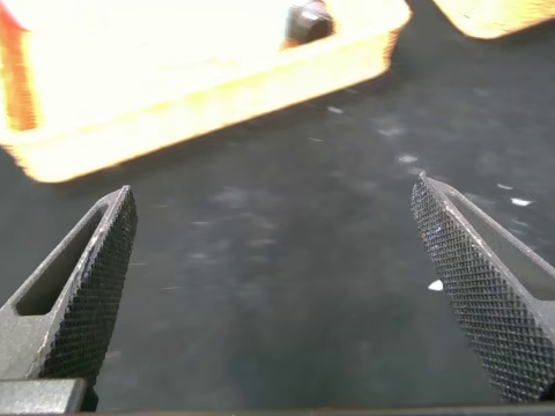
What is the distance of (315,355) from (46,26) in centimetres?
48.1

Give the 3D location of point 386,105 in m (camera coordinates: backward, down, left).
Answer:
(-0.408, -0.109, -0.115)

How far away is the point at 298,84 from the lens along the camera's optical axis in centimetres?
38.5

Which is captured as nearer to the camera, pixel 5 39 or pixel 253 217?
pixel 253 217

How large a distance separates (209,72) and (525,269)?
0.384m

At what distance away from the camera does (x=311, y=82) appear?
390mm

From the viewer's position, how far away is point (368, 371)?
0.291 metres

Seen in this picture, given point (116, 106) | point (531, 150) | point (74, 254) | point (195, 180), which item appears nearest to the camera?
point (74, 254)

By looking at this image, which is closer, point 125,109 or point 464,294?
point 464,294

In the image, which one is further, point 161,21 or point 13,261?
point 161,21

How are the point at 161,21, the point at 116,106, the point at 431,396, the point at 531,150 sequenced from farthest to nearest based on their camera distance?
the point at 161,21
the point at 531,150
the point at 116,106
the point at 431,396

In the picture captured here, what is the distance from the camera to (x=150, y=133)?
352 mm

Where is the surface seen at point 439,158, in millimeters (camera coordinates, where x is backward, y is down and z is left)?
(-381, -48, -158)

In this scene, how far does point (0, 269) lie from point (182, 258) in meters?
0.166

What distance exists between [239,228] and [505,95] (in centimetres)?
31.9

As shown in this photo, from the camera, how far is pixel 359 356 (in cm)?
29.5

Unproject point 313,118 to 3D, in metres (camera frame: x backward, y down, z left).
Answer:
(-0.398, -0.094, -0.037)

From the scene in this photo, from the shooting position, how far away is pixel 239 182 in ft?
1.189

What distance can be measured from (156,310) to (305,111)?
0.250 meters

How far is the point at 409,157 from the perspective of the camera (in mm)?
380

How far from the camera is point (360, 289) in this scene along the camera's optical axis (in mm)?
319

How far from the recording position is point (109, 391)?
27.5 cm

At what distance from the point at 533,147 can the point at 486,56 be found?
0.125 meters
